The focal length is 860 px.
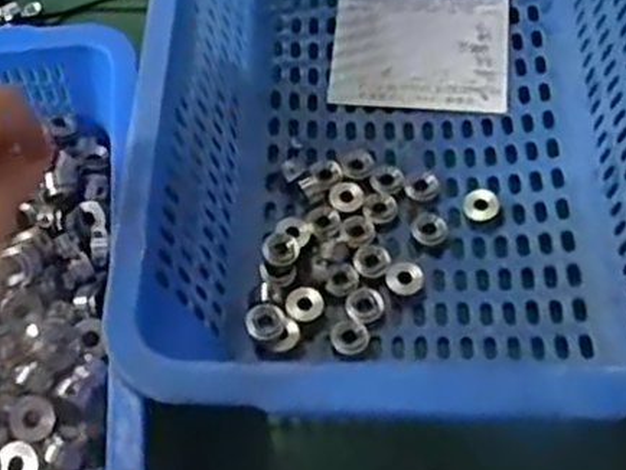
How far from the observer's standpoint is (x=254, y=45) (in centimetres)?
54.0

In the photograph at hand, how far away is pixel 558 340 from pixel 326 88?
0.673 feet

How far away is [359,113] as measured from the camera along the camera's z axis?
21.16 inches

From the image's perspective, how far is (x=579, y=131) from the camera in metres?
0.497

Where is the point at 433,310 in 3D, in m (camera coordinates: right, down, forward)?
(0.064, 0.040, 0.473)

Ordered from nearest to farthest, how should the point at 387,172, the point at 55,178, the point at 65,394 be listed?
the point at 65,394
the point at 55,178
the point at 387,172

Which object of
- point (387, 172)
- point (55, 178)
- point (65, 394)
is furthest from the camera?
point (387, 172)

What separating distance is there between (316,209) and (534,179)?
5.01 inches

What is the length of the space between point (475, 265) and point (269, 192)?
12.4cm

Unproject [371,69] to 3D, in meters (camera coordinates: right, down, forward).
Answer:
(0.037, -0.106, 0.544)

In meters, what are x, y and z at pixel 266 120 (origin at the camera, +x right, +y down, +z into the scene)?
(-0.029, -0.071, 0.526)

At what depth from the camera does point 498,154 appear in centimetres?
51.8

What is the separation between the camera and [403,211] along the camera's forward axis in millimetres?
501

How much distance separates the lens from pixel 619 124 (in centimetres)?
45.9

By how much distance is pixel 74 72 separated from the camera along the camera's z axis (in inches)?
18.27

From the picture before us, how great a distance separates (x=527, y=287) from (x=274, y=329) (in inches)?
5.43

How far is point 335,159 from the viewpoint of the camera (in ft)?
1.689

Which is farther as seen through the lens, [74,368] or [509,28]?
[509,28]

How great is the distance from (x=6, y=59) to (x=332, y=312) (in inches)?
8.90

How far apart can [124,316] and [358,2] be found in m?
0.303

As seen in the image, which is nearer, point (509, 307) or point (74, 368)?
point (74, 368)

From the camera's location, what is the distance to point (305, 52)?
553 millimetres

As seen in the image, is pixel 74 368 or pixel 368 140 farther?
pixel 368 140
